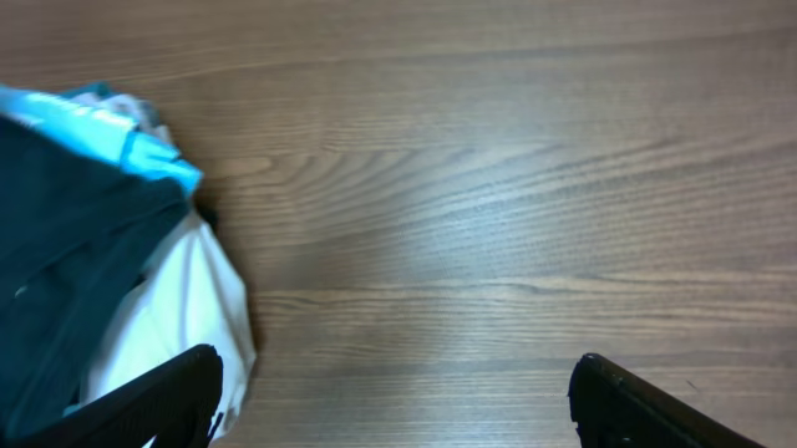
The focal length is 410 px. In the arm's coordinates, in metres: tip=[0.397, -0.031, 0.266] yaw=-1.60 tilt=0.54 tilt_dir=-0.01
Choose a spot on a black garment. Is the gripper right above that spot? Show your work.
Black garment: at (87, 215)
Spot straight below the gripper: (401, 288)
Offset right in the picture ≈ -0.182 m
Offset up in the picture ≈ 0.049 m
Picture right, in the arm's axes = (cos(yaw), sin(yaw)) = (cos(-1.60), sin(-1.60)) = (-0.029, -1.000)
Picture up, in the arm's axes = (-sin(yaw), cos(yaw)) = (1.000, -0.029)
Move = offset right * picture right + offset up * picture up = -0.182 * (-0.029, -1.000) + 0.049 * (1.000, -0.029) = (0.054, 0.181) m
Goal = tip + move = (0.397, -0.031) + (0.054, 0.181) = (0.451, 0.150) m
Length of the move = sqrt(0.054^2 + 0.181^2) = 0.189 m
Lined up (within 0.02 m)? 0.189 >= 0.02, so no
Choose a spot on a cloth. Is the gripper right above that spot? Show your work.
Cloth: at (97, 132)
Spot straight below the gripper: (401, 288)
Offset right in the picture ≈ -0.189 m
Offset up in the picture ≈ 0.103 m
Picture right, in the arm's axes = (cos(yaw), sin(yaw)) = (cos(-1.60), sin(-1.60)) = (-0.029, -1.000)
Picture up, in the arm's axes = (-sin(yaw), cos(yaw)) = (1.000, -0.029)
Move = offset right * picture right + offset up * picture up = -0.189 * (-0.029, -1.000) + 0.103 * (1.000, -0.029) = (0.108, 0.186) m
Goal = tip + move = (0.397, -0.031) + (0.108, 0.186) = (0.505, 0.155) m
Length of the move = sqrt(0.108^2 + 0.186^2) = 0.215 m
Lined up (within 0.02 m)? 0.215 >= 0.02, so no
